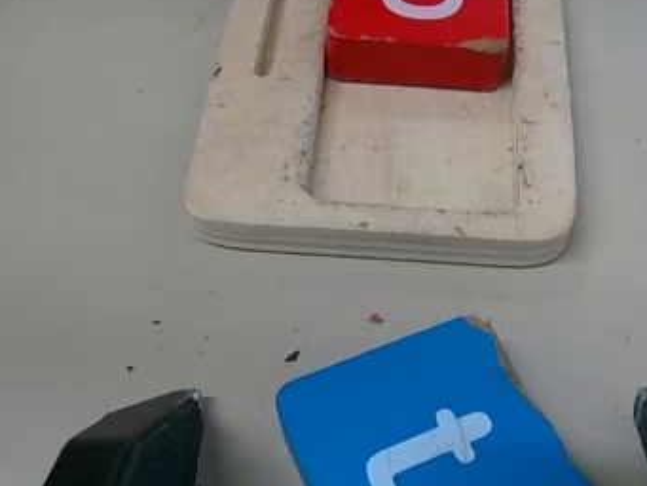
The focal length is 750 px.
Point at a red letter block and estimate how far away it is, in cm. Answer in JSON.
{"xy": [422, 18], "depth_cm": 12.8}
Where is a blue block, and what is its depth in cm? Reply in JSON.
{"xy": [443, 479], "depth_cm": 9.3}
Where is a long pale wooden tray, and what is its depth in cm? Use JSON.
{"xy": [312, 164], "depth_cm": 12.3}
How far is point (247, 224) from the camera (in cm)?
11.4
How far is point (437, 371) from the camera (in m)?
0.101
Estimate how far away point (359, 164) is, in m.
0.122
